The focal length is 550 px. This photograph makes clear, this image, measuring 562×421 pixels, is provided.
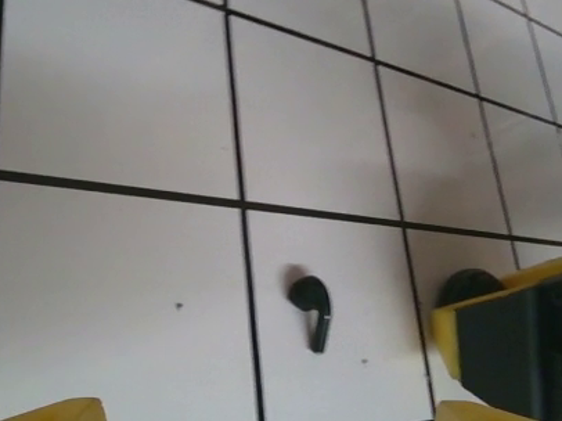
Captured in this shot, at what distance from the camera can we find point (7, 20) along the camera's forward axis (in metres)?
0.200

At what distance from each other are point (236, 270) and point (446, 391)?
5.13 inches

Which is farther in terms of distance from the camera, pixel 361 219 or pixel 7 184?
pixel 361 219

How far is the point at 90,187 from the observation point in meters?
0.199

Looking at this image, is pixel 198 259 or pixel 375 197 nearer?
pixel 198 259

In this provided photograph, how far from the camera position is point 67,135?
0.199 meters

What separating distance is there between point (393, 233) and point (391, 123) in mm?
67

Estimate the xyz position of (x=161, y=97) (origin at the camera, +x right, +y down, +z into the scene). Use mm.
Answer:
(-50, -47, 229)

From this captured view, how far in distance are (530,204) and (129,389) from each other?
0.990ft

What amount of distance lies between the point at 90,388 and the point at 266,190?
112 mm

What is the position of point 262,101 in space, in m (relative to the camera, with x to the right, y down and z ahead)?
(-0.009, -0.052, 0.262)

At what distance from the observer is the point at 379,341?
0.846 feet

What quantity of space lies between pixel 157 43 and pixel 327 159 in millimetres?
98

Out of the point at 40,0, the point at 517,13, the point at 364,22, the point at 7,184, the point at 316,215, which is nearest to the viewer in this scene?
the point at 7,184

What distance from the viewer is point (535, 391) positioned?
0.721ft

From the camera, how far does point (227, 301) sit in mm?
217

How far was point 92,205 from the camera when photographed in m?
0.197

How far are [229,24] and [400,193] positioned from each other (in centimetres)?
12.6

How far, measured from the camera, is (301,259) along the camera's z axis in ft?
0.806

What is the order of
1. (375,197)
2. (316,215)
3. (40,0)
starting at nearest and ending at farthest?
(40,0) → (316,215) → (375,197)

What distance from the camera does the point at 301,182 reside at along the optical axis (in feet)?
0.854

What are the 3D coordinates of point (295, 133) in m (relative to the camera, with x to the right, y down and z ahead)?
(0.007, -0.037, 0.268)

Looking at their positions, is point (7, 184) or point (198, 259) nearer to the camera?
point (7, 184)
